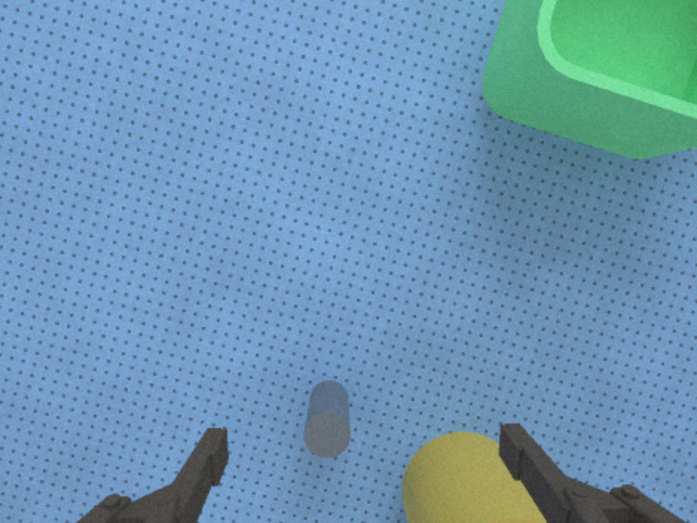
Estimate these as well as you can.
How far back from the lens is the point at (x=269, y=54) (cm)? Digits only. 27.5
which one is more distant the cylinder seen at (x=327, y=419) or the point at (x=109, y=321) point at (x=109, y=321)
